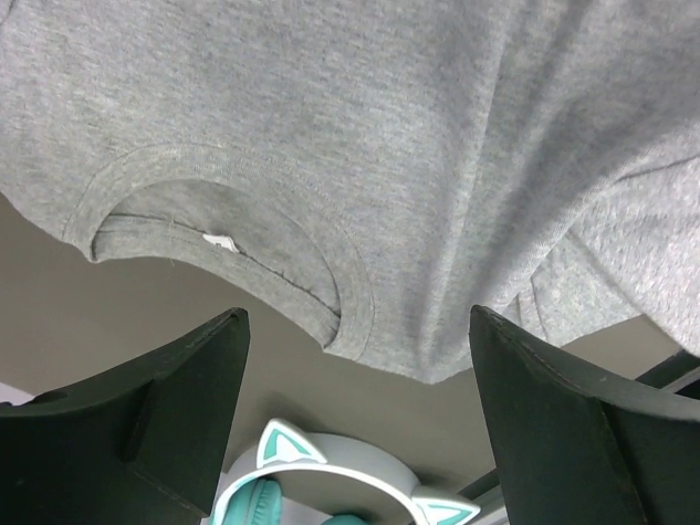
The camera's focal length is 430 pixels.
Work out which of the spot at (620, 249) and the spot at (146, 395) is closer to the camera.

spot at (146, 395)

Roughly how far is the spot at (154, 323) from the spot at (392, 433) in the actual scene in m?

0.184

What is the distance between the camera and the spot at (512, 33) in m?

0.151

From the camera's point of view, how much farther is the spot at (441, 212) than the spot at (81, 450) in m?

0.135

Distance of the spot at (620, 249) relative to the spot at (512, 33) in m?

0.103

Quick sanity check: the spot at (392, 433) more than 0.6 m out from the camera?

no

what's the real distance the spot at (441, 212) to the spot at (81, 450)
Give it in m.

0.165

